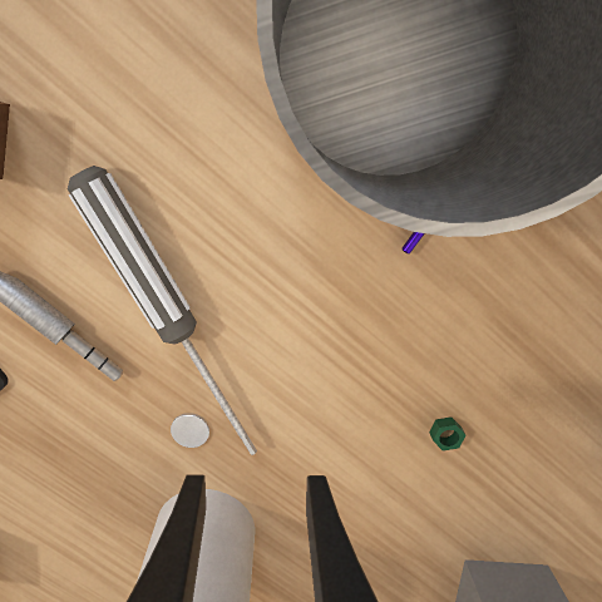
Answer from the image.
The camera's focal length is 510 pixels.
### Is the gripper going to be short of the coin @ (190, 430) even after moving 4.8 centimetres in the direction it points? True or false?
true

### Do I correct left or right to get aligned with the screwdriver @ (142, 270)?
left

### Looking down the gripper's axis, how far ahead of the tips is the nut @ (448, 440)?
10.7 centimetres

### I'm teleoperating. How do I nudge the gripper in its own frame to get to the mug @ (465, 103)?
right: 7.4 centimetres, up: 8.1 centimetres, forward: 10.7 centimetres

### left or right of the jaws: the coin @ (190, 430)
left

